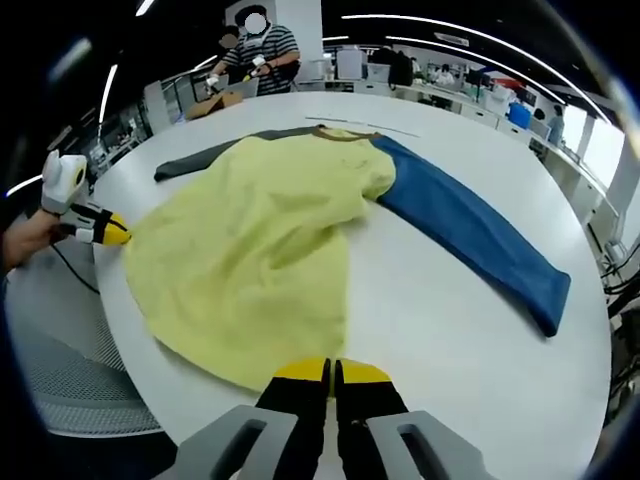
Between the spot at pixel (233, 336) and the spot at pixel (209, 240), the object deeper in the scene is the spot at pixel (209, 240).
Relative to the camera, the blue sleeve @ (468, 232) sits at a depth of 17.3 cm.
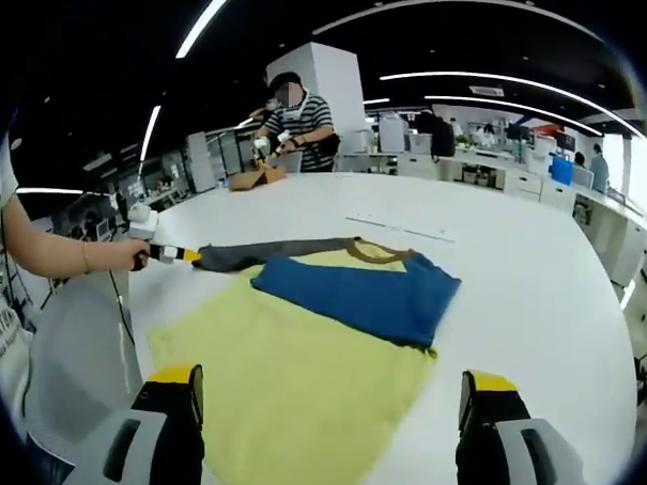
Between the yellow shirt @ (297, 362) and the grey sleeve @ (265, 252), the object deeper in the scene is the grey sleeve.
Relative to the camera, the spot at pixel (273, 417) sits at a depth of 16.4 cm.
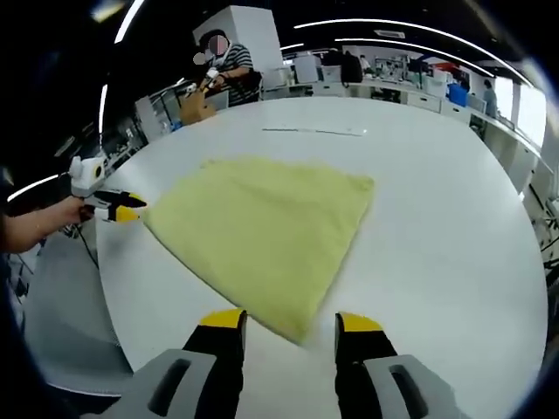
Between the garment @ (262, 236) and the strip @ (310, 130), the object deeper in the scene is the strip.
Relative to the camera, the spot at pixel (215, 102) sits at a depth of 122.0 cm.
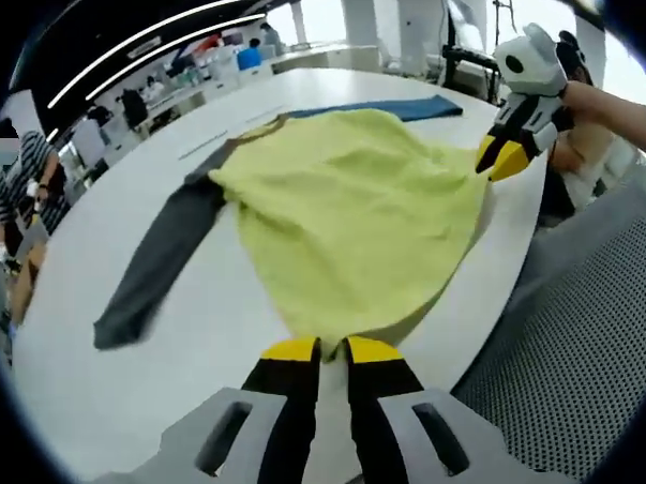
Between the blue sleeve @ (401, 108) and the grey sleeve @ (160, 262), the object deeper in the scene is the blue sleeve.
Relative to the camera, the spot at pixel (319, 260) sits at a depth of 19.2 cm.
